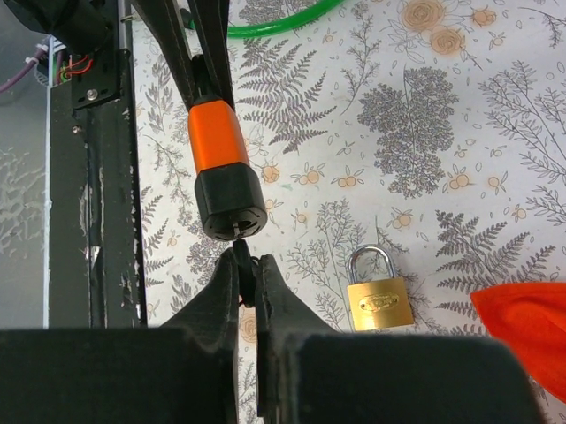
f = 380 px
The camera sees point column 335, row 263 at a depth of 35.7 cm.
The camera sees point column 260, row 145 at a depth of 40.5 cm.
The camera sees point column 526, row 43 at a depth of 36.5 cm.
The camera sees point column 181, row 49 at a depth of 13.0 cm.
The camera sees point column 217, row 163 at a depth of 12.6 cm.
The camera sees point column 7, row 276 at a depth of 44.1 cm.
